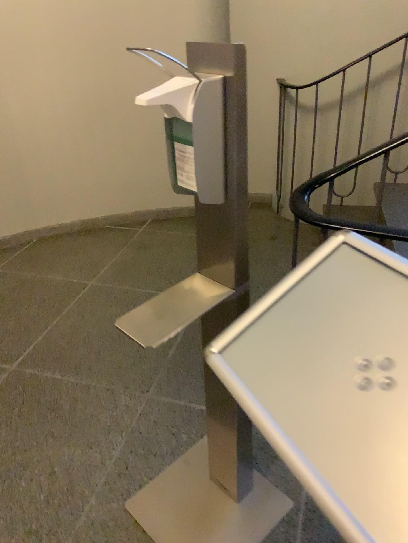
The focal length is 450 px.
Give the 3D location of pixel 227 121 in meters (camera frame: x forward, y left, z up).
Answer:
(0.86, -0.05, 0.28)

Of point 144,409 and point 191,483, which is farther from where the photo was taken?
point 144,409

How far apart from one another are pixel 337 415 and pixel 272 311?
0.20 metres

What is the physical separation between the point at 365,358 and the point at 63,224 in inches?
116

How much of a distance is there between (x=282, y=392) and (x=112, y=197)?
2841 mm

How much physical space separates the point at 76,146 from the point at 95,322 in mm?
1325

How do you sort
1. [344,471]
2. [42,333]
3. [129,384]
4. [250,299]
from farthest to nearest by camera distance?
[42,333], [129,384], [250,299], [344,471]

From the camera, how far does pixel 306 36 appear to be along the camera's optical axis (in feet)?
9.54

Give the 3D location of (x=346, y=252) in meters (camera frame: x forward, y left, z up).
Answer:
(0.74, -0.23, 0.02)

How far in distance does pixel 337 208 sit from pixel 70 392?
2179mm

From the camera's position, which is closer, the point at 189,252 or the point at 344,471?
the point at 344,471

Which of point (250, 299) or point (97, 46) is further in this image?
point (97, 46)

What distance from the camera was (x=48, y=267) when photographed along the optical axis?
284cm

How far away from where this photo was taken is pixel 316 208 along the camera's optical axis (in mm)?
3240

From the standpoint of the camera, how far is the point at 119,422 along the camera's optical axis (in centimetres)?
177

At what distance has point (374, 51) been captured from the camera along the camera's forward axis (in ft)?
9.32

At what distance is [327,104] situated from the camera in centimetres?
307

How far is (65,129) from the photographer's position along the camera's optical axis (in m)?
2.95

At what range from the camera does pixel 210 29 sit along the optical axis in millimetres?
2941

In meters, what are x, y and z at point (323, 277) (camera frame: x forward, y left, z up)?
(0.72, -0.19, -0.02)

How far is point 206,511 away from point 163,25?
2.66m

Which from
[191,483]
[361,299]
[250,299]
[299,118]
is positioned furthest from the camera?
[299,118]

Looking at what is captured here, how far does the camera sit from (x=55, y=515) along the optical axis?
146 centimetres
